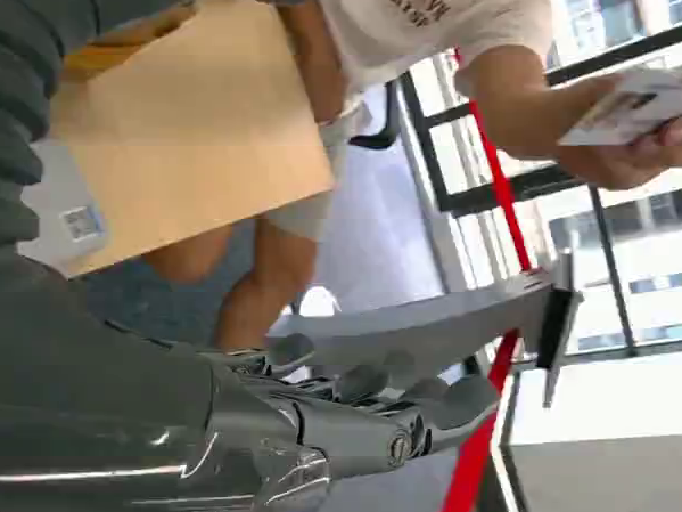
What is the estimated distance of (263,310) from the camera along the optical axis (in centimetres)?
107.4

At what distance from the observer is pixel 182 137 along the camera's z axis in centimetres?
52.7

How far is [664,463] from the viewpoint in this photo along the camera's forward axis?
2625 mm

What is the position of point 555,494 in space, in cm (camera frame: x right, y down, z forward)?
(133.6, 148.6, 296.9)

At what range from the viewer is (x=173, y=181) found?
497mm

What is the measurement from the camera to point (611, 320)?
3.543m

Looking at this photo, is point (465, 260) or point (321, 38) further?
point (465, 260)

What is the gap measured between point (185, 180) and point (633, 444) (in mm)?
3057

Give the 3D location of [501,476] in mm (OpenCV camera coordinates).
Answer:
(1035, 1415, 3091)

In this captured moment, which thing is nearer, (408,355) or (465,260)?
(408,355)

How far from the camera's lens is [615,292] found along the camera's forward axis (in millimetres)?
3489

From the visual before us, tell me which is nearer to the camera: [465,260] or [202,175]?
[202,175]

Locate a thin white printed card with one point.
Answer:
(640,103)

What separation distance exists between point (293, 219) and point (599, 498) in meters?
2.901

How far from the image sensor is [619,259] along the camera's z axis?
345.0 centimetres

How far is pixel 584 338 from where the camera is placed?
11.959 ft

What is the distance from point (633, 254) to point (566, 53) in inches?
58.54

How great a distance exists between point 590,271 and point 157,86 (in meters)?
3.636
